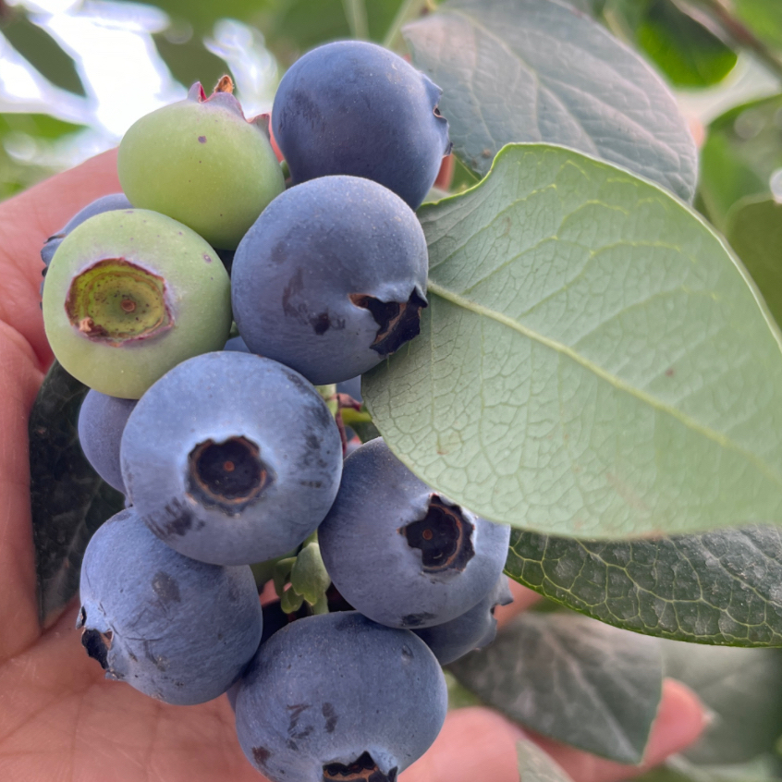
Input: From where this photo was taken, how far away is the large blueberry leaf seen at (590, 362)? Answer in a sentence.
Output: The large blueberry leaf seen at (590, 362) sits 9 cm from the camera.
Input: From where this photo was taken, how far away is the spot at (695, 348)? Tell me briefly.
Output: The spot at (695, 348) sits 8 cm from the camera.
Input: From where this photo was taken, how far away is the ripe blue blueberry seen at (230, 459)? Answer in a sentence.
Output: The ripe blue blueberry seen at (230, 459) sits 10 cm from the camera.
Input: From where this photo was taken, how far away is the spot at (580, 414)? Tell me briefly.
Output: The spot at (580, 414) sits 9 cm from the camera.
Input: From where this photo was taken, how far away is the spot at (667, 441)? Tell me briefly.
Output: The spot at (667, 441) sits 8 cm from the camera.
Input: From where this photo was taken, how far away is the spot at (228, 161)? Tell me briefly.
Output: The spot at (228, 161) sits 11 cm from the camera.
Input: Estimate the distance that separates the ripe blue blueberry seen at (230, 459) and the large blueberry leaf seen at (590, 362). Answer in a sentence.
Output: The straight-line distance between the ripe blue blueberry seen at (230, 459) and the large blueberry leaf seen at (590, 362) is 3 cm.
